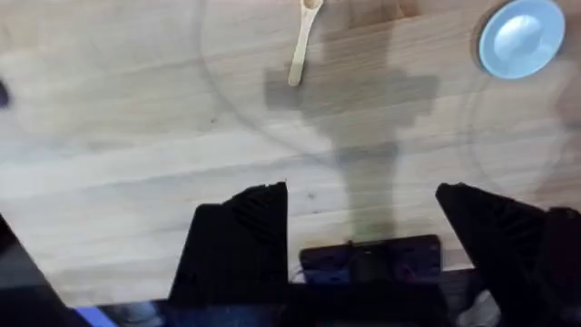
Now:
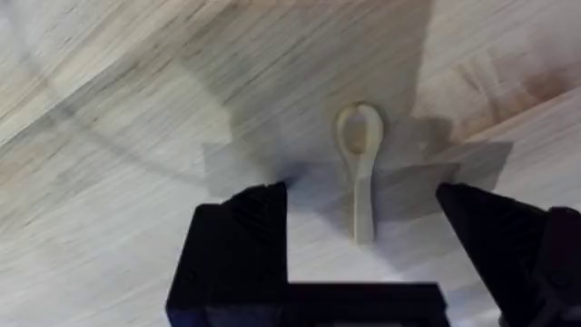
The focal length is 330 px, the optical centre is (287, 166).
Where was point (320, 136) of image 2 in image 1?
out of view
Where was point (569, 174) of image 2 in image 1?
[415, 75]
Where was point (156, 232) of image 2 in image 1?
[175, 25]
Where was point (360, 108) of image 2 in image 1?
out of view
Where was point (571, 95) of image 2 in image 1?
[420, 19]
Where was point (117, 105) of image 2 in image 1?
out of view
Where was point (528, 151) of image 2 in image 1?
[395, 48]
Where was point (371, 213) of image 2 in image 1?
[304, 60]
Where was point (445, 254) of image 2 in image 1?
[339, 114]
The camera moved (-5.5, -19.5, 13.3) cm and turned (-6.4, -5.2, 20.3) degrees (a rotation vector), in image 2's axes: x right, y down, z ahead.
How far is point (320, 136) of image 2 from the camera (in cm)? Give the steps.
Same point in image 1: out of view, so can't triangulate
Depth by eye ~ 19.0 cm
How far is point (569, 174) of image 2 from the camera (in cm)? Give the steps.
Same point in image 1: (415, 75)
Lens distortion: small
With the camera's turn undone = (415, 75) rotated by (6.4, 5.2, -20.3) degrees = (407, -18)
Shift in y = -18 - 174 = -192 px
Pixels from centre = -18 - 166 = -184 px
Depth = (focal length * move down - pixels from centre * move ahead) / shift = (330 * (-19.5) - (-184) * 13.3) / (-192) = (-6435 - (-2447.2)) / (-192) = -3987.8 / (-192) = 20.8 cm
